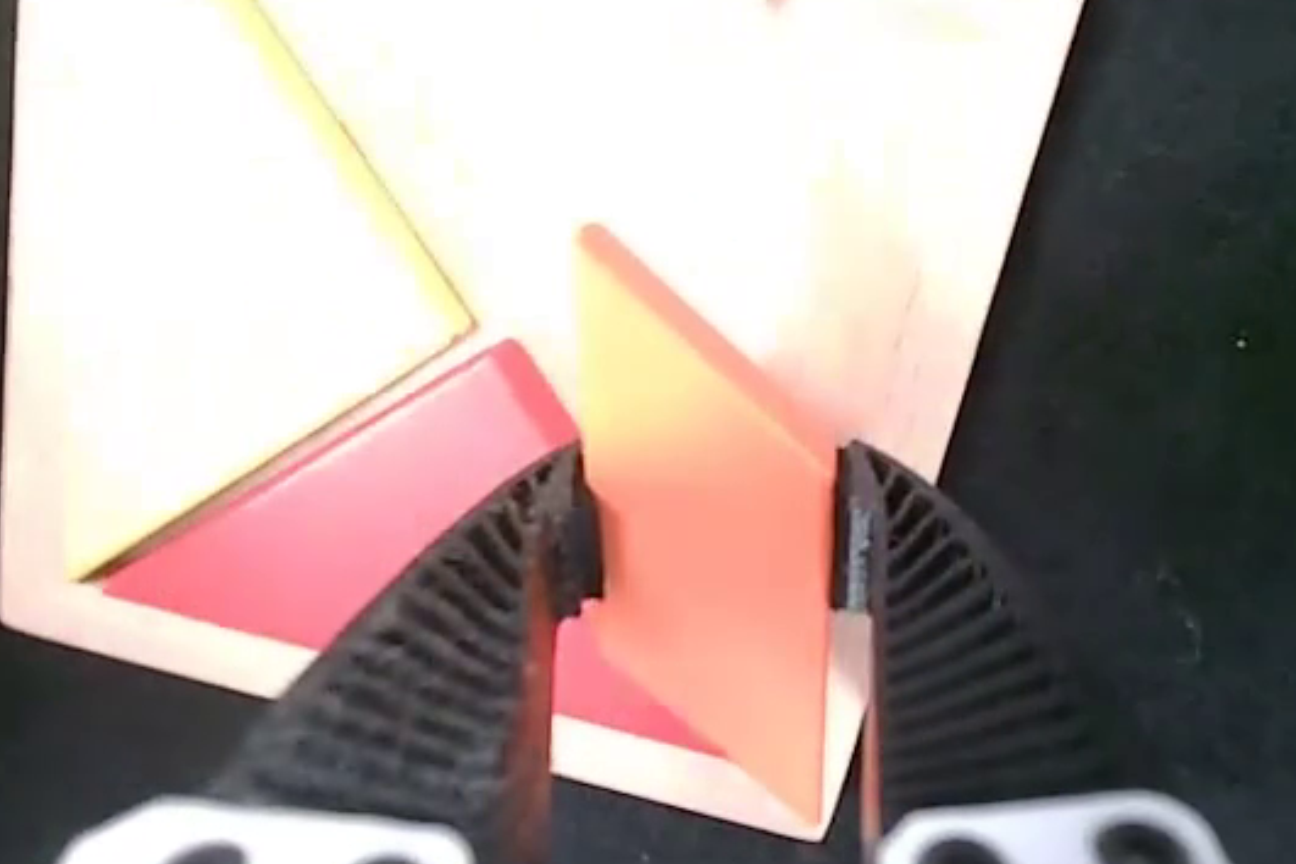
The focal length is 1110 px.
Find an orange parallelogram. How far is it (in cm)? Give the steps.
Pixel: (709, 499)
Endpoints: (601, 526), (833, 522)
Size in the image = √((833 - 601)² + (526 - 522)²) = 232 px
Physical size ≈ 2.8 cm
Distance = focal length · physical size / size in the image = 1110 · 2.8 / 232 = 13.4 cm
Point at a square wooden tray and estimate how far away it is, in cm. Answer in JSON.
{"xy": [718, 40], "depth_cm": 13.3}
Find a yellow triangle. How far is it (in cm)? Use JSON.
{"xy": [206, 235], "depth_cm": 14.4}
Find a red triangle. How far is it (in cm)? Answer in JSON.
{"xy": [355, 499], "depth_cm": 15.1}
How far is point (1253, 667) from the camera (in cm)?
15.2
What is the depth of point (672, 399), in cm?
12.5
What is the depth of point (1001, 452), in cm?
14.7
